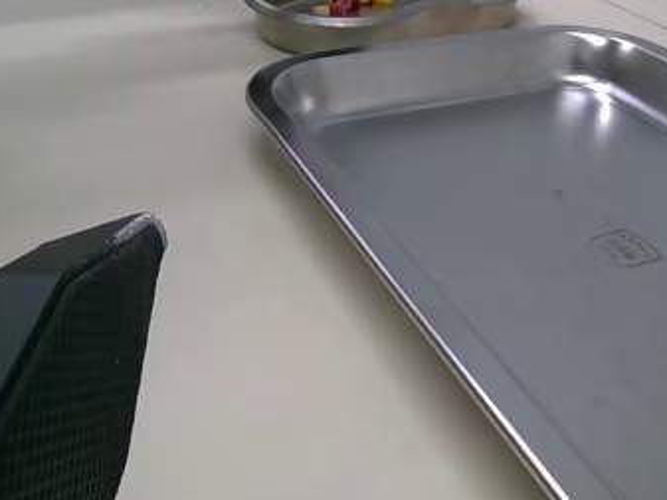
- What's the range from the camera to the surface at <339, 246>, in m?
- 0.263 metres.
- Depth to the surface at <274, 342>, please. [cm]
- 22.3 centimetres.
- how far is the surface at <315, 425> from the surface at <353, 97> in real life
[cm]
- 18.6 centimetres.
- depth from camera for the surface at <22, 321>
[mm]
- 70 millimetres.
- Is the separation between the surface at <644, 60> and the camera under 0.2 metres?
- No.
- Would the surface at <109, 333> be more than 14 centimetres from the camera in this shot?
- No.
